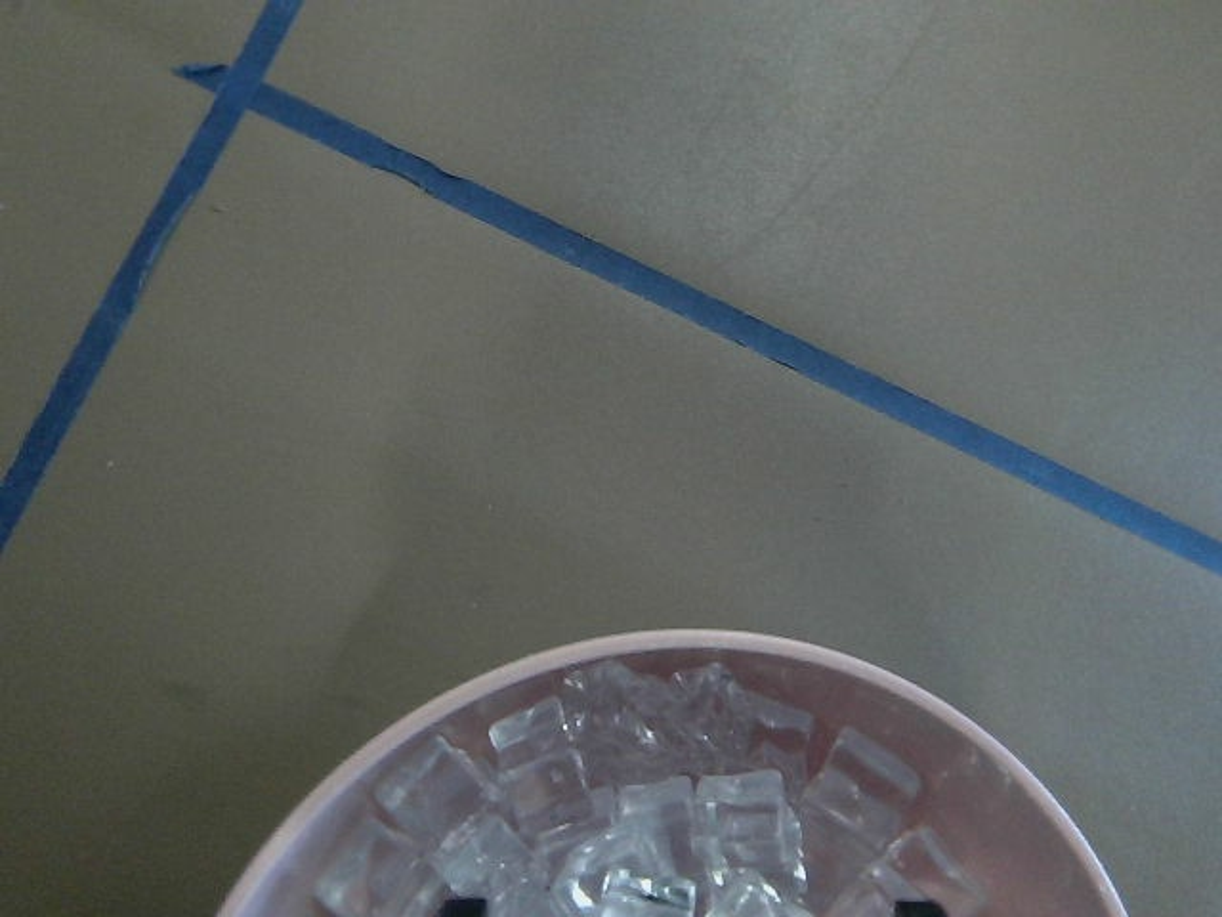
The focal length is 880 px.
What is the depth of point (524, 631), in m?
0.271
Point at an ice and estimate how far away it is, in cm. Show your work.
Location: (434, 788)
Edges: (398, 823), (471, 762)
Size in the image = sqrt((471 - 398)^2 + (823 - 762)^2) = 95 px
Physical size ≈ 2.2 cm
Distance from the camera = focal length * physical size / size in the image = 880 * 2.2 / 95 = 20.4 cm
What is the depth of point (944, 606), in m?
0.284
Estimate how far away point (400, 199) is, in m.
0.277
